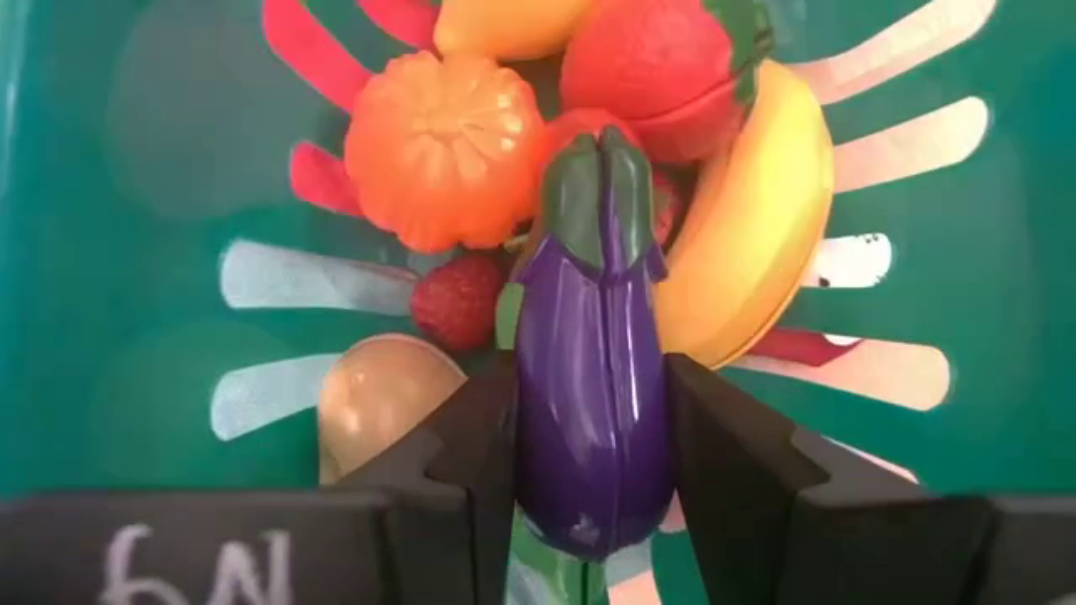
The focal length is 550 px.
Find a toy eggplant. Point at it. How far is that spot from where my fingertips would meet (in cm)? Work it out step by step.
Where the fingertips would meet: pixel (590, 392), depth ~ 10.9 cm
Toy eggplant: pixel (592, 459), depth ~ 8.9 cm
Forward = object depth - fingertip depth = 8.9 - 10.9 = -2.0 cm
Right of the fingertips ~ -0.2 cm
Down from the fingertips ~ 0.8 cm
Total distance = sqrt(forward**2 + right**2 + down**2) = sqrt((-2.0)**2 + (-0.2)**2 + 0.8**2) = 2.2 cm
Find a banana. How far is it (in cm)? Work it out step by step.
Pixel: (742, 252)
Edges: (695, 196), (815, 243)
Size in pixels = sqrt((815 - 695)**2 + (243 - 196)**2) = 129 px
Actual size ~ 3.2 cm
Distance = focal length * actual size / size in pixels = 550 * 3.2 / 129 = 13.6 cm
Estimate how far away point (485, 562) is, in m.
0.074
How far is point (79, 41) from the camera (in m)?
0.072
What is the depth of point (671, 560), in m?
0.144
